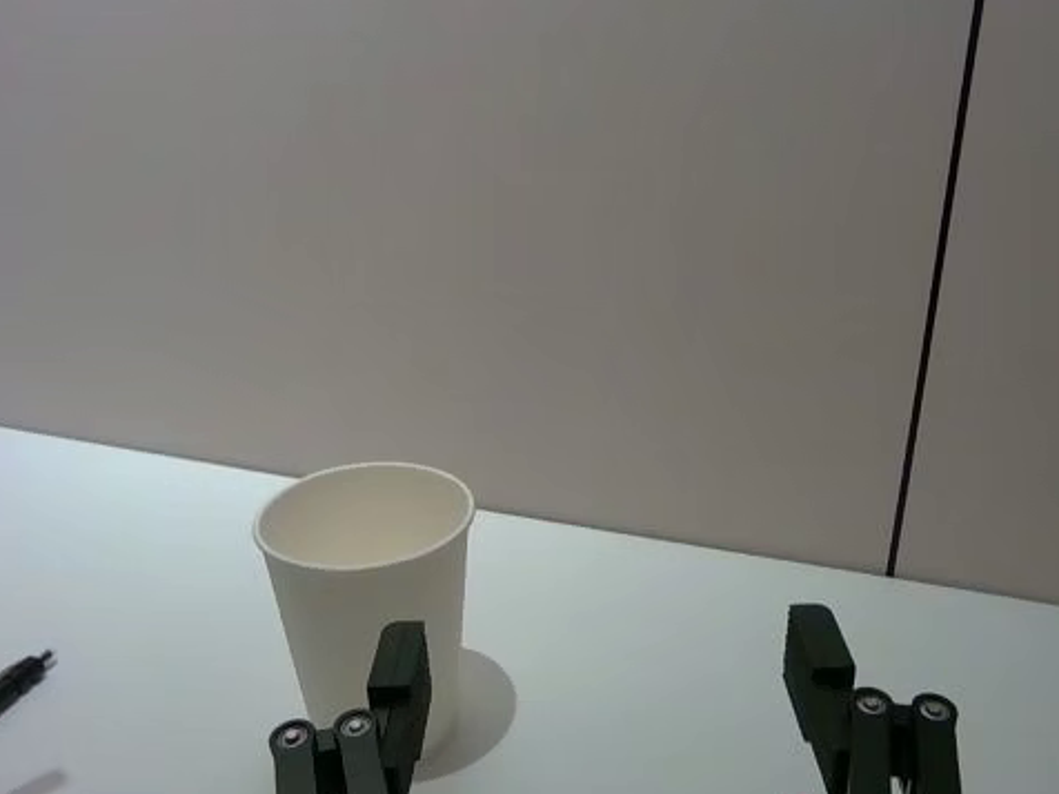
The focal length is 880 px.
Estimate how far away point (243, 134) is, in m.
0.54
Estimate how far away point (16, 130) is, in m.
0.59
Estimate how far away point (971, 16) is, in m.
0.41
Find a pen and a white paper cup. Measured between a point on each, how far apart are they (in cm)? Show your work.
Pen: at (21, 677), depth: about 41.8 cm
White paper cup: at (361, 543), depth: about 40.5 cm
Difference in the image plane: about 18.1 cm
Depth difference = 41.8 - 40.5 = 1.3 cm
Straight-line distance = sqrt(difference in the image plane^2 + depth difference^2) = sqrt(18.1^2 + 1.3^2) = 18.1 cm
